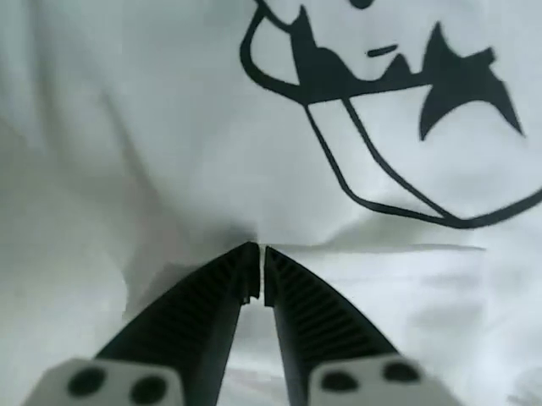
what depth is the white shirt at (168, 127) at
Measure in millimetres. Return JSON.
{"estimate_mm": 124}
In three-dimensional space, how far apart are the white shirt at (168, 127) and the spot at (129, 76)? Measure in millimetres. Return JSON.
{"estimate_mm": 19}
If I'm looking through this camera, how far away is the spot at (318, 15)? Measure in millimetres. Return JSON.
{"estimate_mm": 128}
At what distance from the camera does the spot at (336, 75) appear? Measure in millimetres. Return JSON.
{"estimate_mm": 133}
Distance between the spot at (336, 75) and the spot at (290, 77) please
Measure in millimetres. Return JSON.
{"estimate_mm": 17}
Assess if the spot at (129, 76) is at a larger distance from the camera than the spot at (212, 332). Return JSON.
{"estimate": true}
